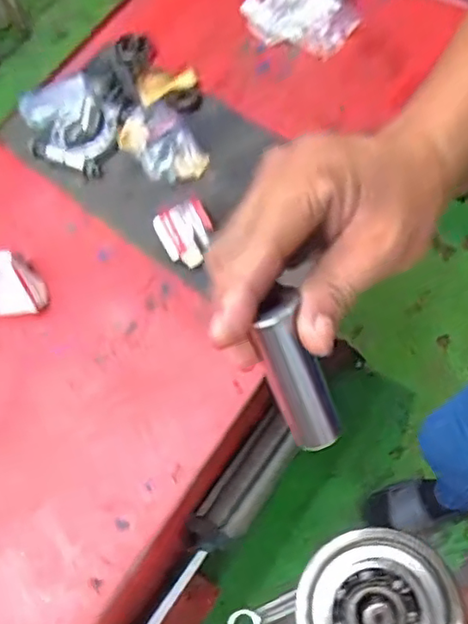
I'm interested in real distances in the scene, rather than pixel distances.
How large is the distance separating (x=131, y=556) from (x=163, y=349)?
0.843 feet

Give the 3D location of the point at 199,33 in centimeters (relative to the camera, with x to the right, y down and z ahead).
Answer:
(-5.0, -44.7, 107.2)

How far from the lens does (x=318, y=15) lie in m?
0.982

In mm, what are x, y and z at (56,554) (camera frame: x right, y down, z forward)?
(-203, 281, 669)

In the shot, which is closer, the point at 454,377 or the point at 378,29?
the point at 378,29

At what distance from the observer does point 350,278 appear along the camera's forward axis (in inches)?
10.58

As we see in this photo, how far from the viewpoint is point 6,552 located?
0.681 metres

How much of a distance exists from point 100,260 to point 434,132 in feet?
2.088

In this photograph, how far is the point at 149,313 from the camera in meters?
0.807

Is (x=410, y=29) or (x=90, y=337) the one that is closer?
(x=90, y=337)

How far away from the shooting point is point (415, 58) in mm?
943

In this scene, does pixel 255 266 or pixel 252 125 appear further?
pixel 252 125

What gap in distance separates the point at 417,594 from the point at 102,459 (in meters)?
0.497

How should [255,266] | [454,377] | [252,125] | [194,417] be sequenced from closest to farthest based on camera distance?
[255,266] < [194,417] < [252,125] < [454,377]

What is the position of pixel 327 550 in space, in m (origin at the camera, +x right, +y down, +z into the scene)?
(0.059, 0.152, 0.354)

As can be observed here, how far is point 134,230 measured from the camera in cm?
89.2

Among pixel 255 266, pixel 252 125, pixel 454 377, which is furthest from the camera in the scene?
pixel 454 377

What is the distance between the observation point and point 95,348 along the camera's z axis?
0.780 m

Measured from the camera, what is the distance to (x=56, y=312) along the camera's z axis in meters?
0.823

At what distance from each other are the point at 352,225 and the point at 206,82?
2.640ft

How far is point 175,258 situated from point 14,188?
0.883 feet

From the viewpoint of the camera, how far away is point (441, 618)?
1.055 ft

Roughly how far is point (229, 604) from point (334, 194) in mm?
1120
